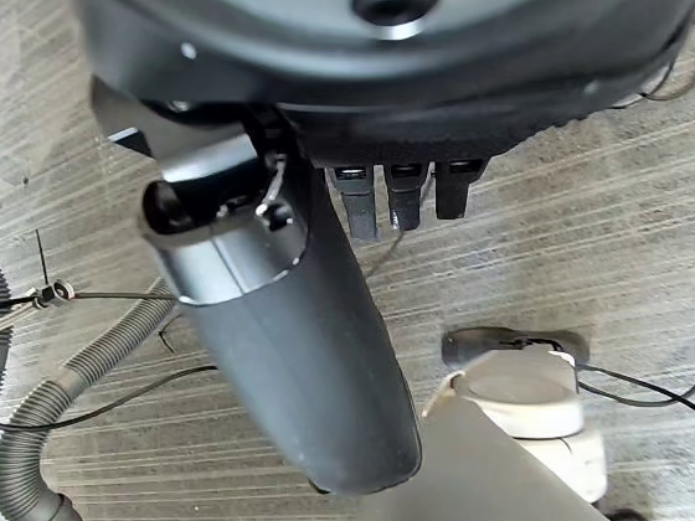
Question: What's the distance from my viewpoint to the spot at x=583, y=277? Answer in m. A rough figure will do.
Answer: approximately 0.51 m

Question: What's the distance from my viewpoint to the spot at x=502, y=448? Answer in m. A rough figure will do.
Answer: approximately 0.18 m

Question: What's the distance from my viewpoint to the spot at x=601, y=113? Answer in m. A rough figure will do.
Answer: approximately 0.51 m

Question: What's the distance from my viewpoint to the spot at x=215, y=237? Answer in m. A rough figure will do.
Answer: approximately 0.06 m

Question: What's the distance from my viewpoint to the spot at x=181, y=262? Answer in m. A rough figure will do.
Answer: approximately 0.06 m

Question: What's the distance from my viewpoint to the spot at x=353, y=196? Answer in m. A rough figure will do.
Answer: approximately 0.14 m

